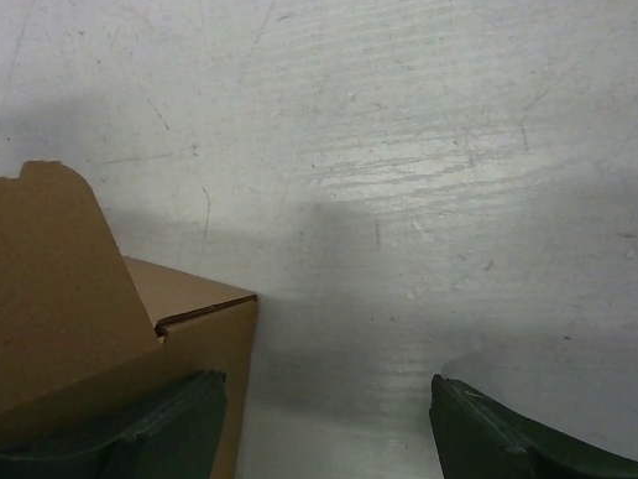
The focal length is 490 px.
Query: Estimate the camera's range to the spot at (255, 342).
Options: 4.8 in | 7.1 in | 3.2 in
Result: 7.1 in
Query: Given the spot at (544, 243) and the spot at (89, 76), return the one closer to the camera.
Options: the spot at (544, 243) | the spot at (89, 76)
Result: the spot at (544, 243)
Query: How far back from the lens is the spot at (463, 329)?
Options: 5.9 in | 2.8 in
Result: 5.9 in
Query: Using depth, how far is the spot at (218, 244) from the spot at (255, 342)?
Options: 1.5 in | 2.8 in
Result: 1.5 in
